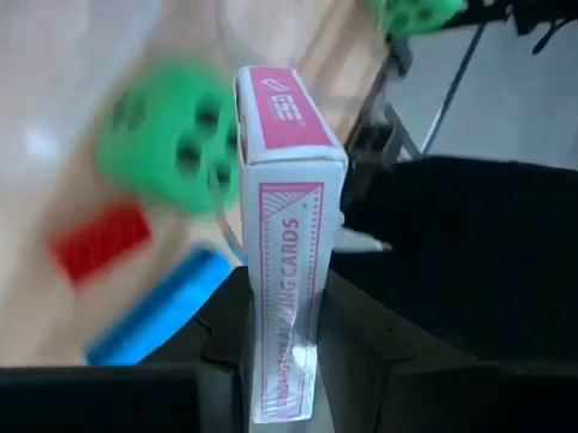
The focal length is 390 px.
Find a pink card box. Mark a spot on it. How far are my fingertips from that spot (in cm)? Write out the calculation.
Where the fingertips would meet: pixel (286, 288), depth ~ 11.0 cm
Pink card box: pixel (277, 241), depth ~ 8.6 cm
Forward = object depth - fingertip depth = 8.6 - 11.0 = -2.4 cm
Right of the fingertips ~ -0.4 cm
Down from the fingertips ~ -1.5 cm
Distance = sqrt(forward**2 + right**2 + down**2) = sqrt((-2.4)**2 + (-0.4)**2 + (-1.5)**2) = 2.9 cm
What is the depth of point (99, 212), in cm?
27.9
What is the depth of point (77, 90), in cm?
25.6
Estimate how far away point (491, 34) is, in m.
2.55
